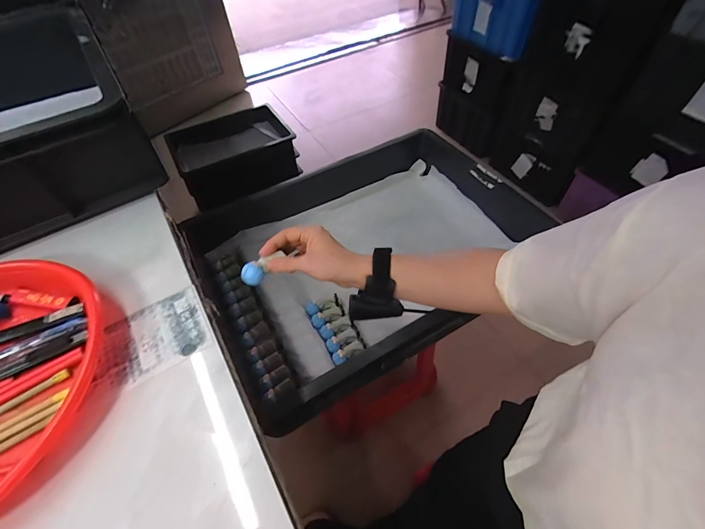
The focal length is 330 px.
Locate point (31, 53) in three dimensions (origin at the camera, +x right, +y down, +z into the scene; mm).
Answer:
(-542, -357, 558)

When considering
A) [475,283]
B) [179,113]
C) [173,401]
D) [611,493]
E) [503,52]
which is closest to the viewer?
[611,493]

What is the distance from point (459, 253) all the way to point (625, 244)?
19.6cm

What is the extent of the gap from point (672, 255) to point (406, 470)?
0.87m

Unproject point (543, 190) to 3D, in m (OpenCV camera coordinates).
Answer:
(0.825, -0.320, 1.423)

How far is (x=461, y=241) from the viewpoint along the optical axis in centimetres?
73.3

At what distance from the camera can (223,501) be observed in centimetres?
24.6

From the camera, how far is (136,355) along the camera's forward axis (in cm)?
31.8

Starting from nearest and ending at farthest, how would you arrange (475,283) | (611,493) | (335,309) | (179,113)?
(611,493) < (475,283) < (335,309) < (179,113)

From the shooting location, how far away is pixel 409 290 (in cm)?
39.9

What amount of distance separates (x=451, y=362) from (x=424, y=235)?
403mm

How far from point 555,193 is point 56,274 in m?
1.59

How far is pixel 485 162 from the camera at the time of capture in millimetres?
1584

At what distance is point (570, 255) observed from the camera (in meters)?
0.26

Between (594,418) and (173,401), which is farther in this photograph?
(173,401)

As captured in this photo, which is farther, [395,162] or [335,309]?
[395,162]

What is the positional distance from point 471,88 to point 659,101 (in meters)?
0.72

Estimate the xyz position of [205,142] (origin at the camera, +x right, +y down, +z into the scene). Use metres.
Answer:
(-0.619, -0.516, 1.395)

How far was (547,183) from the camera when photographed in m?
1.38

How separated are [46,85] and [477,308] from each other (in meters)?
0.81

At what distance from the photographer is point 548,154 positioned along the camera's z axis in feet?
4.20

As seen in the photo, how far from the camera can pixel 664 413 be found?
0.586 feet

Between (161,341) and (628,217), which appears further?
(161,341)
